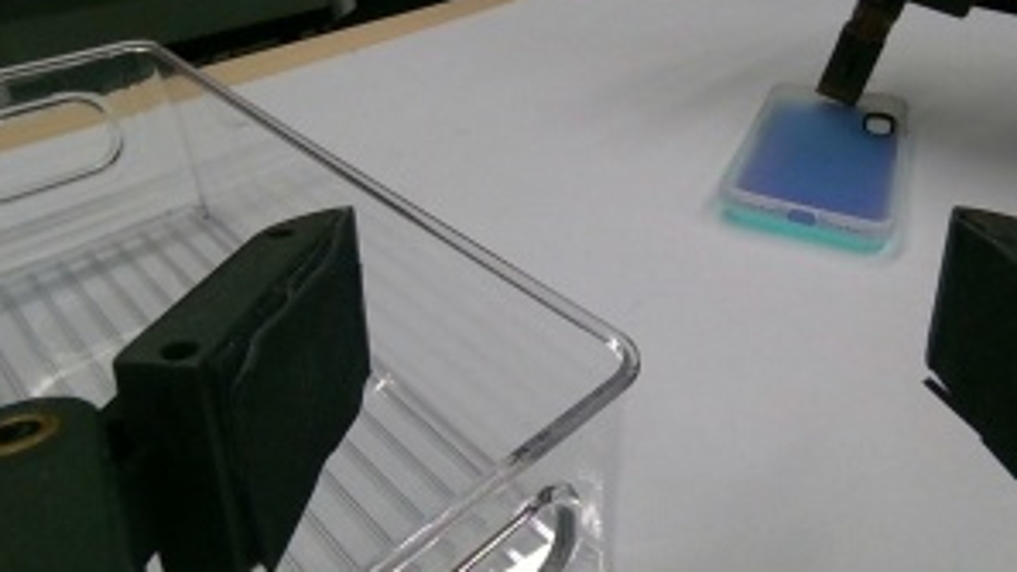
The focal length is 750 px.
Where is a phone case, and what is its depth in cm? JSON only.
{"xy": [813, 176], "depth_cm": 35.0}
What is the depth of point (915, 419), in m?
0.232
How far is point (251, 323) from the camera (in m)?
0.073
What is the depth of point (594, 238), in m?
0.311
